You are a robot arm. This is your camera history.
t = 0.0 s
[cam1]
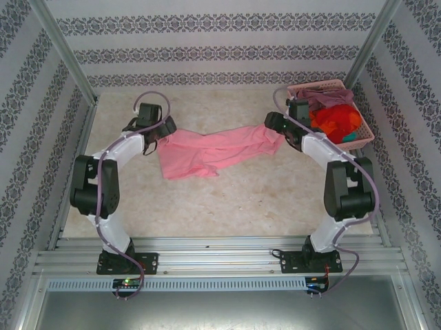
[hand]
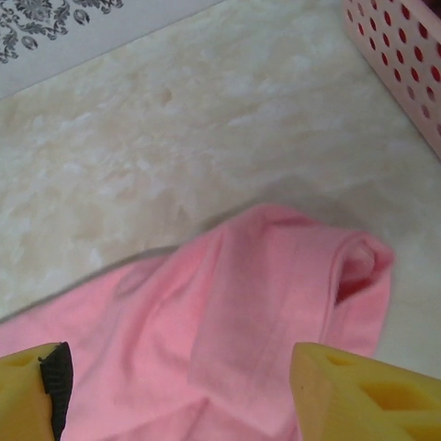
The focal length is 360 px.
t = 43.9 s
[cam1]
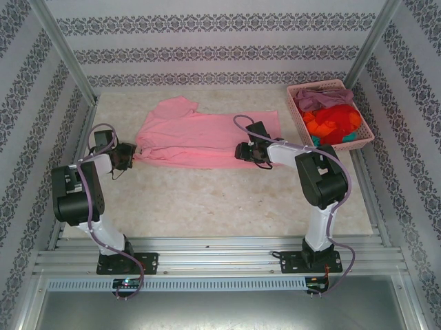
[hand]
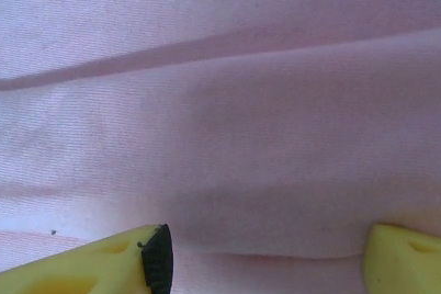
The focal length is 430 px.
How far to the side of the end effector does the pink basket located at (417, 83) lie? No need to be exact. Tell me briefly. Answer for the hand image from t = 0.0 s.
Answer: Best guess: 5 in to the right.
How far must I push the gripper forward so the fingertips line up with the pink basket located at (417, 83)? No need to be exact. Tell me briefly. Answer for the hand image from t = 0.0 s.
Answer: Approx. 5 in.
